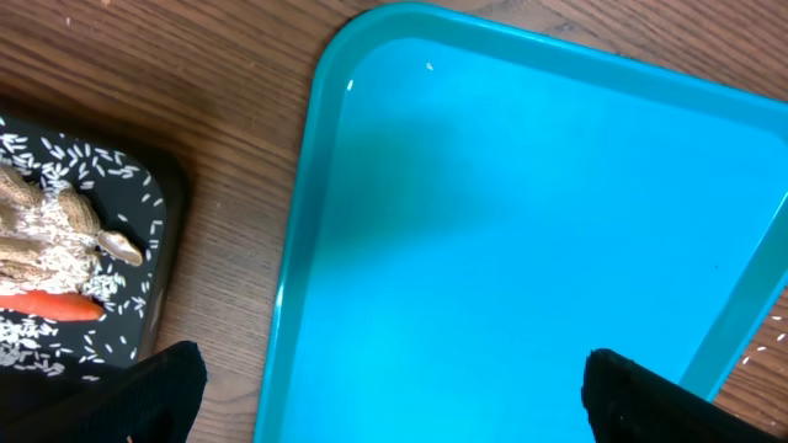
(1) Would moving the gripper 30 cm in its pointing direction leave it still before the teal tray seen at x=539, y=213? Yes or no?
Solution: No
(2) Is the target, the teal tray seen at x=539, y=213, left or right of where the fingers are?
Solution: Right
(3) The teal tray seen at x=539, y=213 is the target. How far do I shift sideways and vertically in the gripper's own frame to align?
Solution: 8.6 cm right, 2.8 cm down
